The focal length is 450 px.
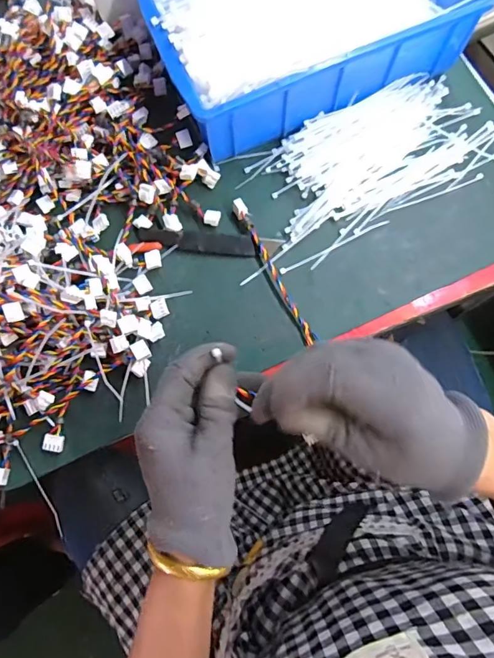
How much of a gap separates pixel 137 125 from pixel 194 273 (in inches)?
6.84

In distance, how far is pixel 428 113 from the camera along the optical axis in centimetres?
47.2

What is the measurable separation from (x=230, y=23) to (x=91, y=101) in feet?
0.54

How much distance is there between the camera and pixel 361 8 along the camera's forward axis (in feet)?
1.45

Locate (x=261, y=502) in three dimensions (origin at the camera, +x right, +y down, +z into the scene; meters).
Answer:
(0.017, 0.248, 0.664)

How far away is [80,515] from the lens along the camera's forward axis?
0.57 meters

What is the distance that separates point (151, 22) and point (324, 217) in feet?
0.83

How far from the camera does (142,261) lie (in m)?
0.44

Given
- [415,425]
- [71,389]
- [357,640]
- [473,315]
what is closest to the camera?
[415,425]

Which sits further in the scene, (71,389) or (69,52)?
(69,52)

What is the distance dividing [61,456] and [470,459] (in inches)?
13.04

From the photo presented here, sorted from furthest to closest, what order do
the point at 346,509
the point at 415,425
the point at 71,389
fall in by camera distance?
the point at 346,509 → the point at 71,389 → the point at 415,425

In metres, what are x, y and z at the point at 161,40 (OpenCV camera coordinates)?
(-0.083, -0.276, 0.408)

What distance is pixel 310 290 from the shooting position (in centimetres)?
44.0

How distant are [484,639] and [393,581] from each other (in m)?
0.08

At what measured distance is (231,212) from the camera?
46.1cm

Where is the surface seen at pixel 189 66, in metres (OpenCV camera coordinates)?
(-0.055, -0.245, 0.401)

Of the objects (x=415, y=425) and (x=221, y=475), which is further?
(x=221, y=475)

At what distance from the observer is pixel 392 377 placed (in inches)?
10.50

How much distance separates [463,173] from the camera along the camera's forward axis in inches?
18.21

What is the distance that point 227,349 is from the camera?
0.32 meters

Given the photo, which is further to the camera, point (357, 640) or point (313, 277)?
point (313, 277)

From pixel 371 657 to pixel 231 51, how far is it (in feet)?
1.56
